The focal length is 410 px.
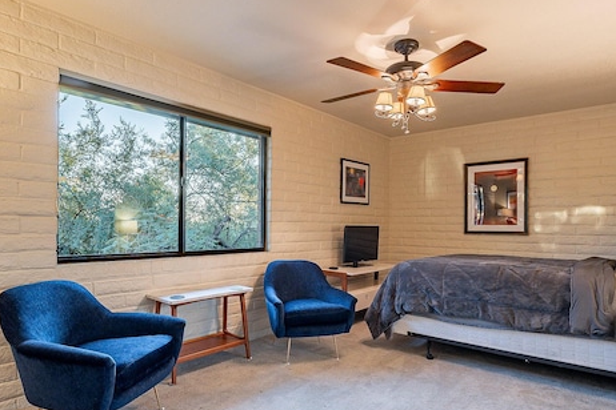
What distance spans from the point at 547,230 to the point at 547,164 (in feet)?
2.62

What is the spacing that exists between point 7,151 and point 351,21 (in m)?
2.32

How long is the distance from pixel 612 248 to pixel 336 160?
10.7 ft

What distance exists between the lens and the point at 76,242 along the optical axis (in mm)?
2893

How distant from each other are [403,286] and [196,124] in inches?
94.7

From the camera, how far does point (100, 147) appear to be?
309 cm

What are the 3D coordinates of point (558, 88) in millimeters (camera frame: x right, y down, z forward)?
(2438, -1130, 4033)

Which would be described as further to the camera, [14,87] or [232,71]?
[232,71]

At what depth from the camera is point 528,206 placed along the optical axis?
5.02m

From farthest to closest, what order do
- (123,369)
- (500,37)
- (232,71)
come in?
(232,71) → (500,37) → (123,369)

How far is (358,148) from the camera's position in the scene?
18.3ft

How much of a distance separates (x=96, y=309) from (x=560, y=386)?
10.8ft

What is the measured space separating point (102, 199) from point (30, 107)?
30.1 inches

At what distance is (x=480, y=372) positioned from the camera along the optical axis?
3.21m

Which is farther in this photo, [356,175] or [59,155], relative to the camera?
[356,175]

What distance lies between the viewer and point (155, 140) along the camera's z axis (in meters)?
3.42

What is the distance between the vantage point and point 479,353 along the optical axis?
3671mm

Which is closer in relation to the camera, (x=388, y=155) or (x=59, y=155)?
(x=59, y=155)

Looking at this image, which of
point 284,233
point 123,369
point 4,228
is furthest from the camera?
point 284,233

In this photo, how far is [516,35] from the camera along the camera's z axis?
9.64ft

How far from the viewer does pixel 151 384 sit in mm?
2274

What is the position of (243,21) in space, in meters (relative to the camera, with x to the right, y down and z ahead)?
(-0.44, -1.24, 2.82)

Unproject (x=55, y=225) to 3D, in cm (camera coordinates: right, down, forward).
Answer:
(-169, 14, 271)
